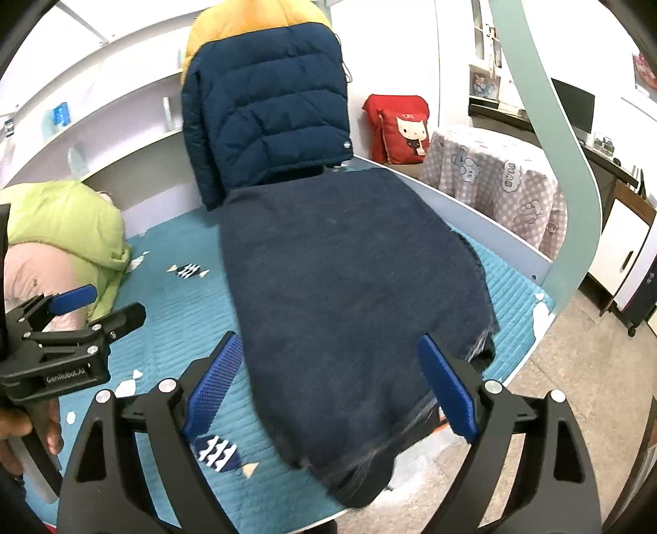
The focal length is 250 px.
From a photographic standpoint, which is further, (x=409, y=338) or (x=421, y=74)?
(x=421, y=74)

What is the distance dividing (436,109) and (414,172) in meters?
0.745

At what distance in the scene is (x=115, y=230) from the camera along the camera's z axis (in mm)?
625

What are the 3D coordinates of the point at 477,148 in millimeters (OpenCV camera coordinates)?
(437, -355, 595)

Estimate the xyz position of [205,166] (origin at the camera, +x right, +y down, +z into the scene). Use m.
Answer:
(-0.394, -0.325, 0.696)

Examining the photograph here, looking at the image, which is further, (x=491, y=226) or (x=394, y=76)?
(x=394, y=76)

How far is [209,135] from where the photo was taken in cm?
62.1

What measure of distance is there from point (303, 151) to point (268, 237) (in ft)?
2.205

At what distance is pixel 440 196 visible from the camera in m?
0.754

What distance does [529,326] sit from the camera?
0.436 m

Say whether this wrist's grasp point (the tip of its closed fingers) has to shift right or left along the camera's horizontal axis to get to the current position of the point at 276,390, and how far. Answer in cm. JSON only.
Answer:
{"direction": "left", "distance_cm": 3.9}

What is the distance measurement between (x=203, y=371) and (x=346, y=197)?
249mm

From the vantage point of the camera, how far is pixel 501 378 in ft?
1.238

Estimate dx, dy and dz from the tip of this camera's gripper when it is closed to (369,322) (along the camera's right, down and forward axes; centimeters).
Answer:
(2.9, 0.4, 5.9)

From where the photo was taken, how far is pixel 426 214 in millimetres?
276

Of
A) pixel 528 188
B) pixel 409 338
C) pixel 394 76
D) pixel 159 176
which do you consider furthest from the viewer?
pixel 394 76

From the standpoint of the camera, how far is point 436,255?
238 millimetres

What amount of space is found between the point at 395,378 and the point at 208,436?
1.319 ft

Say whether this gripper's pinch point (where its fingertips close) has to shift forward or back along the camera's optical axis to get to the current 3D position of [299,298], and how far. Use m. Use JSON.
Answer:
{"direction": "forward", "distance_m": 0.073}

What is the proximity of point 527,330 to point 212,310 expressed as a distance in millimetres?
756

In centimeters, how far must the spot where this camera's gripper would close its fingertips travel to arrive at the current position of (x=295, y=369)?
5.5

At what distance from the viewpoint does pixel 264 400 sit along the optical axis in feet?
0.548

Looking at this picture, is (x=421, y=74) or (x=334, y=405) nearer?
(x=334, y=405)

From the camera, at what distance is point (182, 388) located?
69mm

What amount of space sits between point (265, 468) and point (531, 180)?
90.2cm

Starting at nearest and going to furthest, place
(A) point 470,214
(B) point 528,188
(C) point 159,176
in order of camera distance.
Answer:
(B) point 528,188, (A) point 470,214, (C) point 159,176

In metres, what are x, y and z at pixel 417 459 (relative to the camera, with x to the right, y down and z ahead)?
(0.115, 0.249, 0.246)
